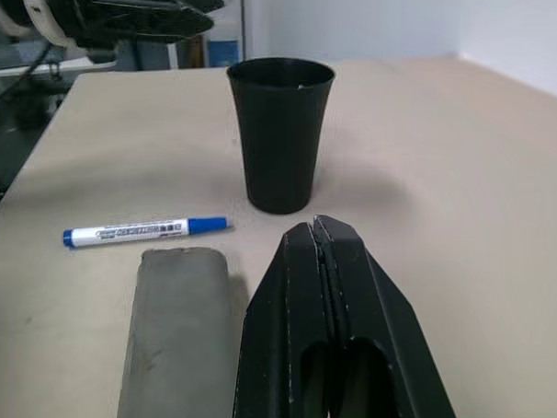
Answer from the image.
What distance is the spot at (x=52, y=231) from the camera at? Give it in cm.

31 cm or so.

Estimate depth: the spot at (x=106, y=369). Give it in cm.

21 cm.

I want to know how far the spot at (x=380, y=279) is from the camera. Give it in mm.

Depth: 70 mm.

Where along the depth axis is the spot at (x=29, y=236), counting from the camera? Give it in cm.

The camera is 30 cm from the spot at (x=29, y=236).

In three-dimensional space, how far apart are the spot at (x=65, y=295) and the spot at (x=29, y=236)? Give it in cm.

The distance is about 9 cm.

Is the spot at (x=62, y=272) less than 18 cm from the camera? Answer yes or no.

No

